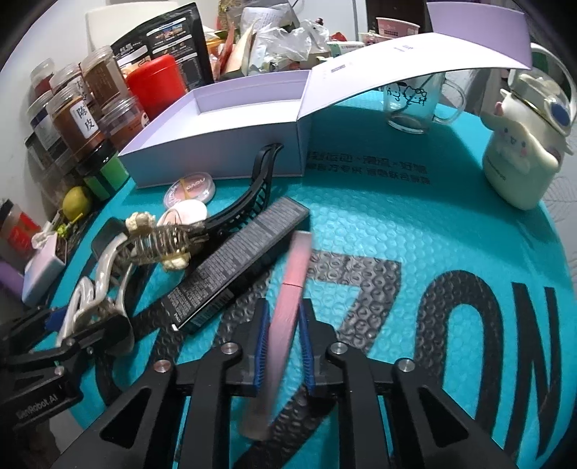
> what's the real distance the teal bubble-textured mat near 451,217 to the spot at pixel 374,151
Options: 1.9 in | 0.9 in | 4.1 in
4.1 in
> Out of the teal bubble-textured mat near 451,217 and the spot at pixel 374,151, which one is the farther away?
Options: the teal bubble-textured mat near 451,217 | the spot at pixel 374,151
the spot at pixel 374,151
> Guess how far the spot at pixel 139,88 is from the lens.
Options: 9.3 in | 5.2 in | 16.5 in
9.3 in
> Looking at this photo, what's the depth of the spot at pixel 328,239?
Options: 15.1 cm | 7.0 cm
15.1 cm
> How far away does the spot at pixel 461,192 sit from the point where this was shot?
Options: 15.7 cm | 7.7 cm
15.7 cm
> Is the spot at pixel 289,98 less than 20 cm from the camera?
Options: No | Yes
No
